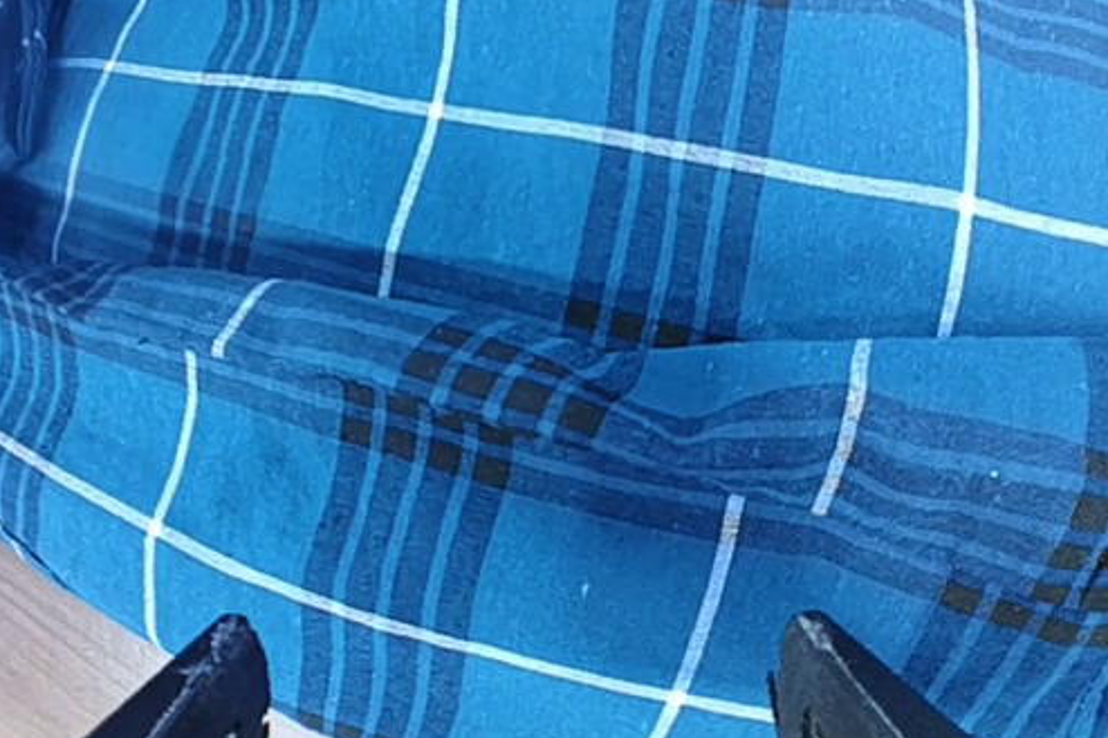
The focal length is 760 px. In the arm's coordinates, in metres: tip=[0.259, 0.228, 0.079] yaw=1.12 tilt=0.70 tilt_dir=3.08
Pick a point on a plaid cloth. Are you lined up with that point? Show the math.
Plaid cloth: pixel (514, 214)
Spot straight below the gripper: (596, 597)
Error right in the picture ~ -0.020 m
Error up in the picture ~ 0.080 m
Picture right, in the arm's axes = (cos(yaw), sin(yaw)) = (cos(1.12), sin(1.12)) = (0.436, 0.900)
Picture up, in the arm's axes = (-sin(yaw), cos(yaw)) = (-0.900, 0.436)
Move = error right * picture right + error up * picture up = -0.020 * (0.436, 0.900) + 0.080 * (-0.900, 0.436) = (-0.081, 0.017) m
New position = tip + move = (0.259, 0.228) + (-0.081, 0.017) = (0.178, 0.245) m
Length of the move = sqrt((-0.081)**2 + 0.017**2) = 0.083 m
Lined up (within 0.02 m)? 0.083 >= 0.02, so no
